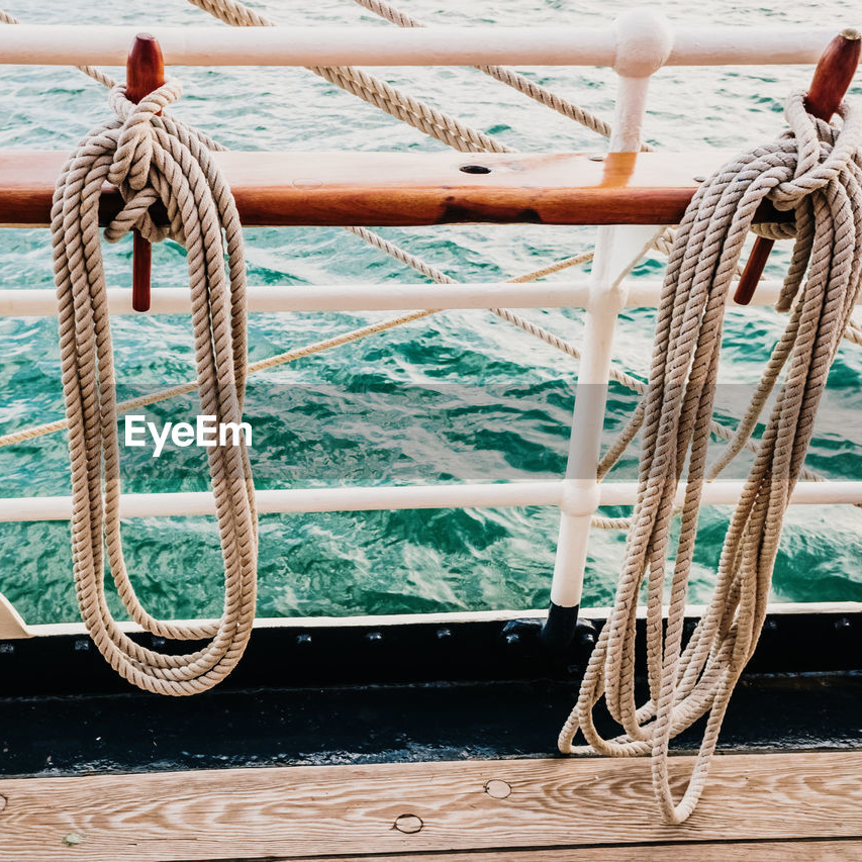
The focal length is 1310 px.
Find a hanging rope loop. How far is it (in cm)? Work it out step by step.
Pixel: (683, 441)
Edges: (662, 812), (801, 93)
Size in the image = √((801 - 662)² + (812 - 93)²) = 732 px
Real size ≈ 99.4 cm
Depth = focal length × real size / size in the image = 1310 × 99.4 / 732 = 177.9 cm
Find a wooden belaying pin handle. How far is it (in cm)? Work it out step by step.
Pixel: (134, 92)
Edges: (139, 309), (145, 32)
Size in the image = √((145 - 139)² + (309 - 32)²) = 277 px
Real size ≈ 33.6 cm
Depth = focal length × real size / size in the image = 1310 × 33.6 / 277 = 158.9 cm
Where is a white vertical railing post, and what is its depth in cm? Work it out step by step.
Pixel: (600, 325)
Edges: (559, 646), (647, 14)
Size in the image = √((647 - 559)² + (646 - 14)²) = 638 px
Real size ≈ 102.2 cm
Depth = focal length × real size / size in the image = 1310 × 102.2 / 638 = 209.8 cm
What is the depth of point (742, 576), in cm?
191.6
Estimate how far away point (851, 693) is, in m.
2.433
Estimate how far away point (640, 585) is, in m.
1.904
